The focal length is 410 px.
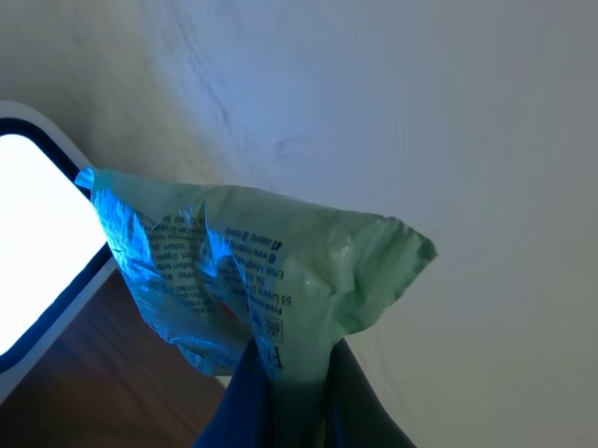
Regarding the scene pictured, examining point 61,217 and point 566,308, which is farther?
point 566,308

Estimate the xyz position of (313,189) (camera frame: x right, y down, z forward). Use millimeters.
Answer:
(8, -19, 223)

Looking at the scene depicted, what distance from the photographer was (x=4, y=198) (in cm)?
15.0

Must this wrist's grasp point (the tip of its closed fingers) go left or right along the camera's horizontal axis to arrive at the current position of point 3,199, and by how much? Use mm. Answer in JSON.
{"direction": "left", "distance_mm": 110}

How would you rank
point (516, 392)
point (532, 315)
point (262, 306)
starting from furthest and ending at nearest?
1. point (516, 392)
2. point (532, 315)
3. point (262, 306)

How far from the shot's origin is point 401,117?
19.3cm

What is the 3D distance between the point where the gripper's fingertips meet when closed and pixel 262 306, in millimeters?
29

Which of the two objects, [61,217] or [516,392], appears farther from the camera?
[516,392]

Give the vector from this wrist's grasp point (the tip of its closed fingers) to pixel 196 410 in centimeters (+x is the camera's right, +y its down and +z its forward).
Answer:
(-8.5, 12.5, 24.7)

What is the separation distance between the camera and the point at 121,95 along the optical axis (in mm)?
199

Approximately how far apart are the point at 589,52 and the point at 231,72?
0.15 metres

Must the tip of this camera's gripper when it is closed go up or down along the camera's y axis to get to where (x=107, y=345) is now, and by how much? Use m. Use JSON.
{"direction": "down", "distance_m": 0.049}

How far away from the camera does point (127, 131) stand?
0.21 metres

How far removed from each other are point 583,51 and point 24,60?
0.25 metres

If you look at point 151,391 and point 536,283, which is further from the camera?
point 151,391

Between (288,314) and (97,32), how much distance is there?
174 mm

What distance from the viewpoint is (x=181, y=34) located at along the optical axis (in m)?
0.18

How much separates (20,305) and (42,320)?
1.1 centimetres

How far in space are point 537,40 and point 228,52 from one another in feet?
0.43

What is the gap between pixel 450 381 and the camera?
0.34 meters

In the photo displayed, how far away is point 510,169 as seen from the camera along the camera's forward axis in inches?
8.13

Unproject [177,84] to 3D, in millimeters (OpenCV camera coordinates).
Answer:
(-58, -67, 192)

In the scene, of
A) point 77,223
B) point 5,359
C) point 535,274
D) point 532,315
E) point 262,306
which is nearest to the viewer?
point 262,306

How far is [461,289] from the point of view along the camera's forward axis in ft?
0.86

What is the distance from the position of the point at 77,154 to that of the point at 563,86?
0.22m

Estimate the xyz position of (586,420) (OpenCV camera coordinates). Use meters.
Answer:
(0.249, 0.170, 0.355)

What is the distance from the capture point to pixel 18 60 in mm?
193
